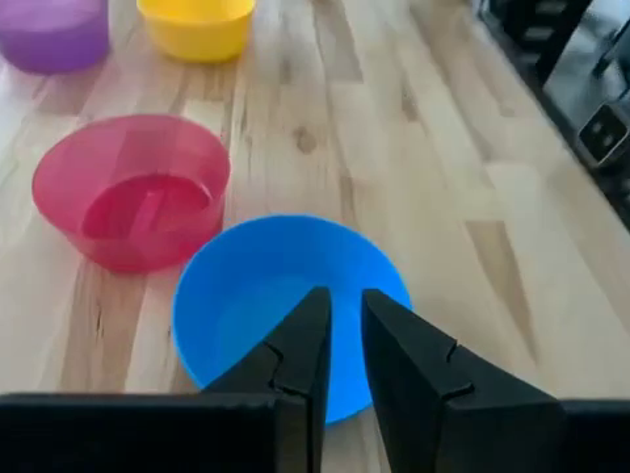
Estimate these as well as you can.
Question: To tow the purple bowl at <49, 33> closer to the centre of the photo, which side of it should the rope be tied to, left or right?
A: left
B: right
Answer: B

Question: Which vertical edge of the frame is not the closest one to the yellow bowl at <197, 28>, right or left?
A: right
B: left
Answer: A

